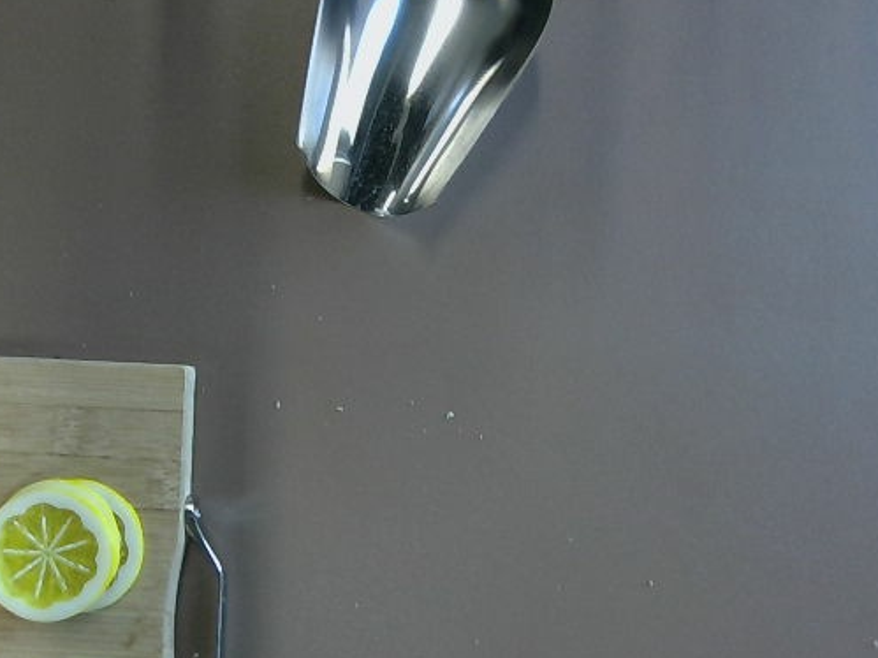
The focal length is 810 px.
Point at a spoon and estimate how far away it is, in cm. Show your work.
Pixel: (433, 7)
Endpoints: (313, 38), (516, 78)
Apparent size = sqrt((516 - 313)^2 + (78 - 38)^2) = 207 px
Real size ≈ 9.1 cm
Distance = focal length * real size / apparent size = 810 * 9.1 / 207 = 35.6 cm
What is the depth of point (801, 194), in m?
0.385
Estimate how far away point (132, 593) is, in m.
0.368
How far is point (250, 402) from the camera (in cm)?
38.4
